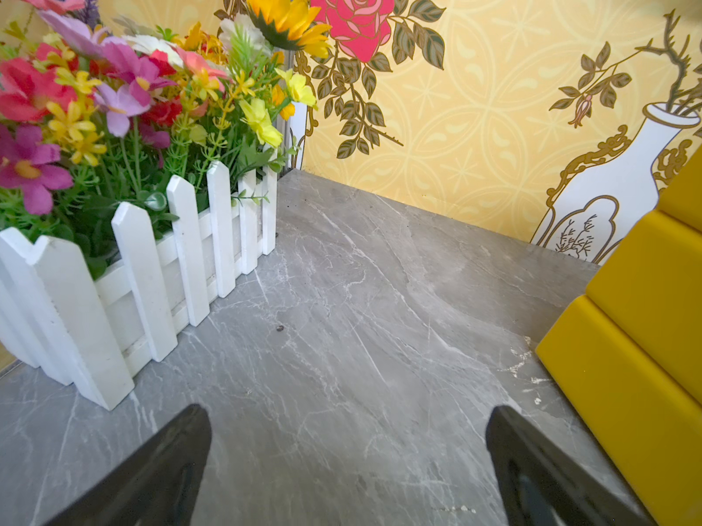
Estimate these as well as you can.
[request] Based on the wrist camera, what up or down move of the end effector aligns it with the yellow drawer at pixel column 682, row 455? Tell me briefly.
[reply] Nudge it 3.8 inches down.
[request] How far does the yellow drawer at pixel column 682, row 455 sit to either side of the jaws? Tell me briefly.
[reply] My estimate is 8.2 inches right.
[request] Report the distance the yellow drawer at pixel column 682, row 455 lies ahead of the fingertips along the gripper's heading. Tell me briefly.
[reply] Estimated 1.8 inches.
